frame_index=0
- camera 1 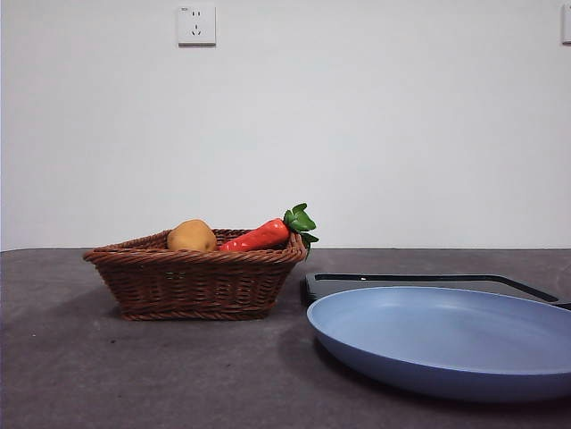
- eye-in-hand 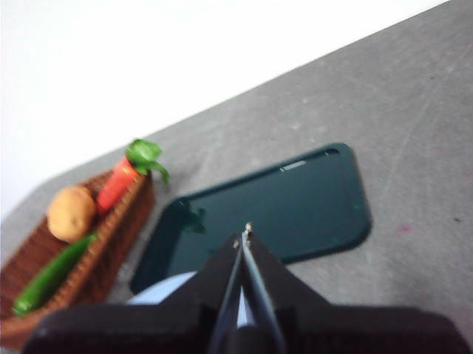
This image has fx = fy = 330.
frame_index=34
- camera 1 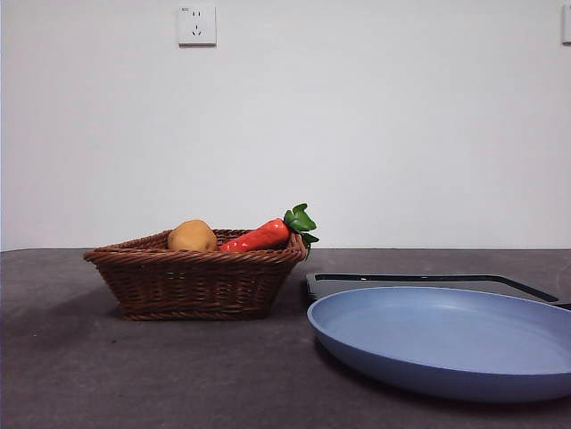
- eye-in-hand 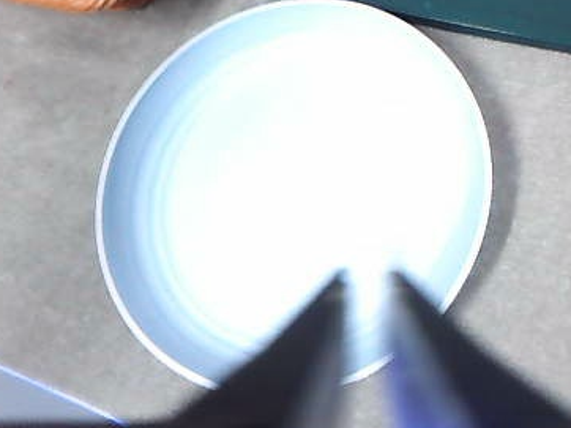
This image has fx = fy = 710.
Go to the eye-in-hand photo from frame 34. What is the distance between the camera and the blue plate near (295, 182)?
Approx. 0.368 metres
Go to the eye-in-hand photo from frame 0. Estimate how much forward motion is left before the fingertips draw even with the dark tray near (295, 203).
Approx. 0.217 metres
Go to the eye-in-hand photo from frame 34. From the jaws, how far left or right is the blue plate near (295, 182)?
0.039 metres to the left
